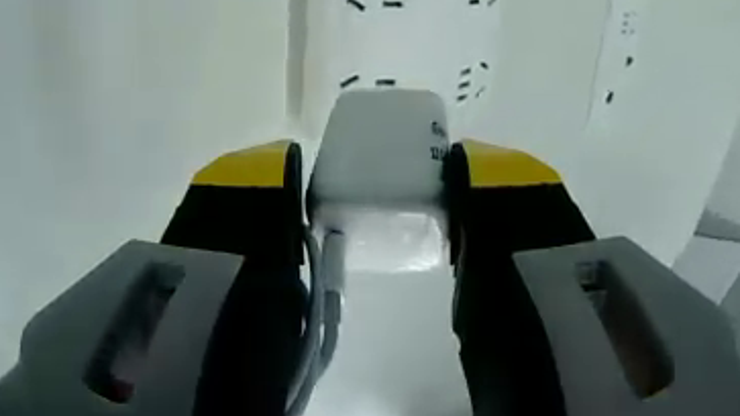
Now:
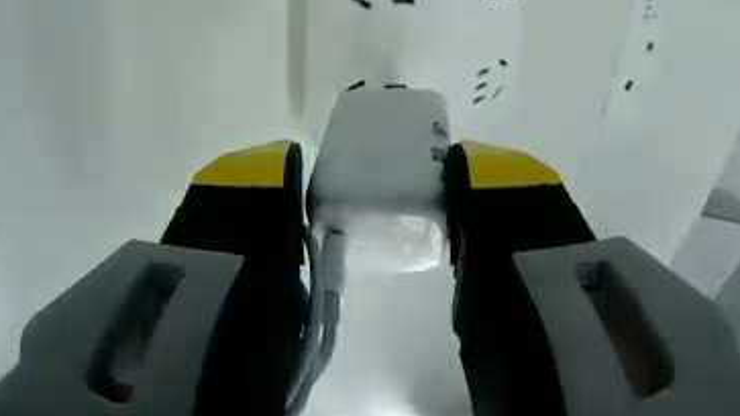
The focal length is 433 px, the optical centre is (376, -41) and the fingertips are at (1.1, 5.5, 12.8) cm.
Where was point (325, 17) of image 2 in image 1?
[324, 21]
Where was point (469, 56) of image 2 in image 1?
[452, 57]
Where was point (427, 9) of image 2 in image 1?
[413, 11]
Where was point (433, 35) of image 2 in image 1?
[419, 37]
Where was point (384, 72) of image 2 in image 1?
[375, 70]
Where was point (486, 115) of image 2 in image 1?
[468, 113]
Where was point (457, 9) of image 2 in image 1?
[440, 13]
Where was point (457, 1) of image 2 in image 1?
[440, 5]
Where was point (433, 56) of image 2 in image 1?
[419, 56]
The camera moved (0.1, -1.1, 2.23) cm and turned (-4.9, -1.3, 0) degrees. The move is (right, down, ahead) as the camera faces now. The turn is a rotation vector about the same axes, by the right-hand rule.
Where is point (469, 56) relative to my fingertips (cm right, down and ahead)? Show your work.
In image 1: (452, 57)
Lens distortion: small
Corrected for the turn = (452, 57) rotated by (4.9, 1.3, 0) degrees = (461, 19)
Shift in y = 19 - 56 = -37 px
Pixels from centre = 19 - (-41) = 60 px
Depth = (focal length × move down - pixels from centre × move ahead) / shift = (433 × (-1.1) - 60 × 2.23) / (-37) = (-476.3 - 133.8) / (-37) = -610.1 / (-37) = 16.5 cm
Right of the camera ≈ 3.7 cm
Down from the camera ≈ 3.8 cm
Offset = (right, down, depth) - fingertips = (3.7, 3.8, 16.5) - (1.1, 5.5, 12.8) = (2.6, -1.7, 3.7) cm
Would closing now pinch that exact spot? no
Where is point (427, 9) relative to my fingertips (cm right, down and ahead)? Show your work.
In image 1: (413, 11)
Lens distortion: small
Corrected for the turn = (413, 11) rotated by (4.9, 1.3, 0) degrees = (423, -26)
Shift in y = -26 - 9 = -35 px
Pixels from centre = -26 - (-41) = 15 px
Depth = (focal length × move down - pixels from centre × move ahead) / shift = (433 × (-1.1) - 15 × 2.23) / (-35) = (-476.3 - 33.45) / (-35) = -509.75 / (-35) = 14.6 cm
Right of the camera = (x - centre x) × depth / focal length = (427 - 376) × 14.6 / 433 = 1.7 cm
Down from the camera = (y - centre y) × depth / focal length = (9 - (-41)) × 14.6 / 433 = 1.7 cm
Offset = (right, down, depth) - fingertips = (1.7, 1.7, 14.6) - (1.1, 5.5, 12.8) = (0.6, -3.8, 1.8) cm
Would closing now pinch that exact spot? no
